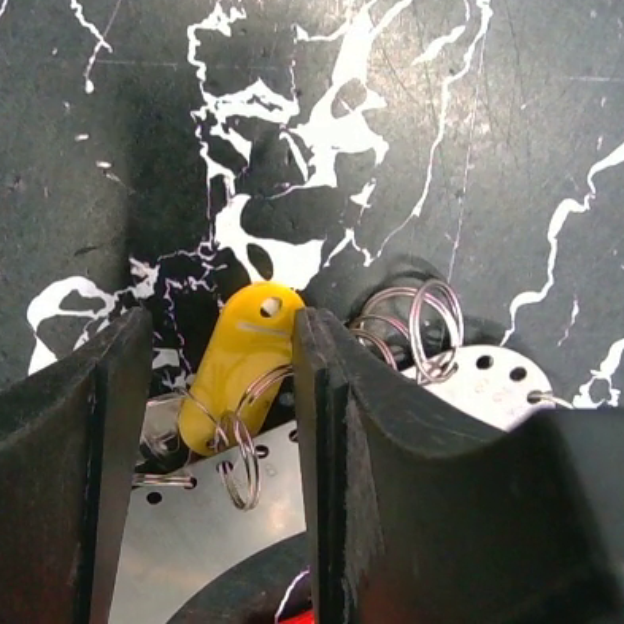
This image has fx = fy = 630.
What's the camera depth reading for the yellow-headed key at column 248, row 364?
Options: 31 cm | 15 cm
15 cm
